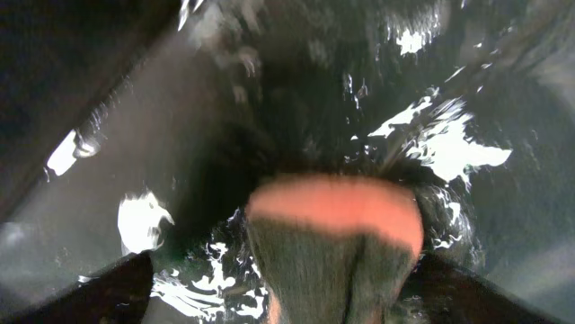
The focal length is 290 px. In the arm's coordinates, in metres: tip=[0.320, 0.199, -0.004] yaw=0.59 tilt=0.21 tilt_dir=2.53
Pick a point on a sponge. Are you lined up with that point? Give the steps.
Sponge: at (332, 211)
Spot straight below the gripper: (285, 266)
Gap right in the picture: about 0.014 m
Gap up in the picture: about 0.024 m
Picture right, in the arm's axes = (cos(yaw), sin(yaw)) = (cos(0.59), sin(0.59)) = (0.831, 0.556)
Picture up, in the arm's axes = (-sin(yaw), cos(yaw)) = (-0.556, 0.831)
Move = gap right * picture right + gap up * picture up = 0.014 * (0.831, 0.556) + 0.024 * (-0.556, 0.831) = (-0.002, 0.028) m
Goal = tip + move = (0.320, 0.199) + (-0.002, 0.028) = (0.318, 0.227) m
Distance to move = sqrt((-0.002)^2 + 0.028^2) = 0.028 m
Lined up (within 0.02 m)? 0.028 >= 0.02, so no
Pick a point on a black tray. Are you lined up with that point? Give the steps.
Black tray: at (107, 116)
Spot straight below the gripper: (285, 266)
Gap right in the picture: about -0.056 m
Gap up in the picture: about 0.047 m
Picture right, in the arm's axes = (cos(yaw), sin(yaw)) = (cos(0.59), sin(0.59)) = (0.831, 0.556)
Picture up, in the arm's axes = (-sin(yaw), cos(yaw)) = (-0.556, 0.831)
Move = gap right * picture right + gap up * picture up = -0.056 * (0.831, 0.556) + 0.047 * (-0.556, 0.831) = (-0.073, 0.008) m
Goal = tip + move = (0.320, 0.199) + (-0.073, 0.008) = (0.247, 0.207) m
Distance to move = sqrt((-0.073)^2 + 0.008^2) = 0.073 m
Lined up (within 0.02 m)? 0.073 >= 0.02, so no
